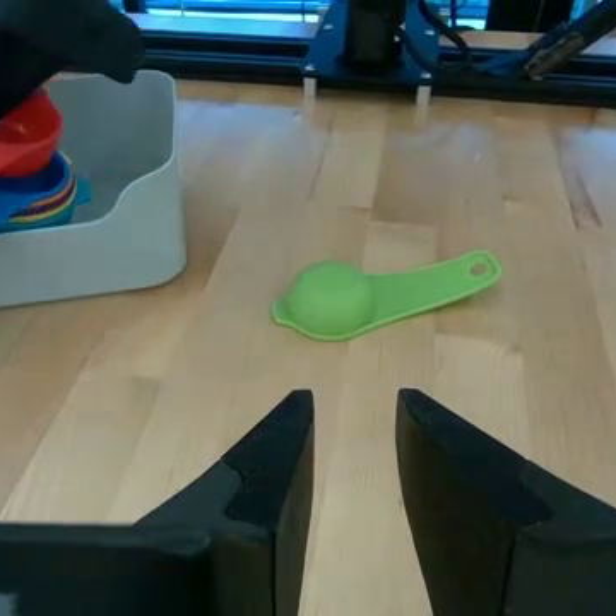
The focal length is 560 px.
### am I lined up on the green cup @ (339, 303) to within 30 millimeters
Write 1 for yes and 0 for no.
0

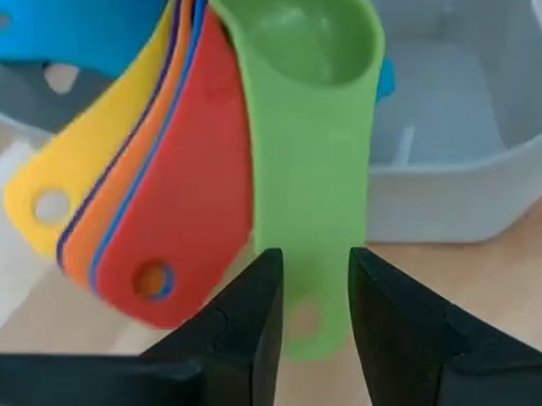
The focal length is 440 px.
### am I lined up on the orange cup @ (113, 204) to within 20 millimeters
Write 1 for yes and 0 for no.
0

